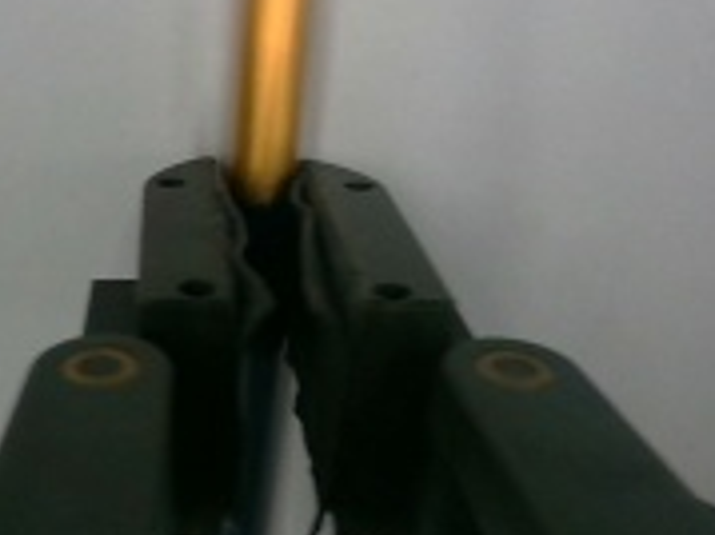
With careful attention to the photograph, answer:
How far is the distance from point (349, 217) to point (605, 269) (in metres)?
0.038

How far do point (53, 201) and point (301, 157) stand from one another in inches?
1.21

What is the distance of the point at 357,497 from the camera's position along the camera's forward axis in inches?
3.41

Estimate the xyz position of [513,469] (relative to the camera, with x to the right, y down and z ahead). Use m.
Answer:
(0.011, 0.015, 0.066)

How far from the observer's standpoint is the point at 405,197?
0.106m

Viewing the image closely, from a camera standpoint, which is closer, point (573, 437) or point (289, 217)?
point (573, 437)

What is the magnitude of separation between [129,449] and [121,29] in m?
0.052

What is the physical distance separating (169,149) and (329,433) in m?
0.038

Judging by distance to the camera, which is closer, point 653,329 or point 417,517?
point 417,517

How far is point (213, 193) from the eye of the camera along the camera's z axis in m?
0.090

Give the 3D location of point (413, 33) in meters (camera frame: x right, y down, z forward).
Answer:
(0.006, -0.026, 0.100)

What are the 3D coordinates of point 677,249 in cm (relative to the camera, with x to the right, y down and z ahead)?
(3.7, -0.2, 11.2)

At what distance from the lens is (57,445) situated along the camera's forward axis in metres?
0.063

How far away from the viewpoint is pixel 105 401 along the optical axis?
68mm

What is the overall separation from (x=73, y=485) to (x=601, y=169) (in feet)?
0.240

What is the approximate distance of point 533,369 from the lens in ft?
0.261

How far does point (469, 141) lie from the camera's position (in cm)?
10.5

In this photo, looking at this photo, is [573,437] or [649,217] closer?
[573,437]

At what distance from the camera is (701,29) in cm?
10.4

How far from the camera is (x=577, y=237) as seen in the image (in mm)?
110

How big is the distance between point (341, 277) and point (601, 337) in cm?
4.5
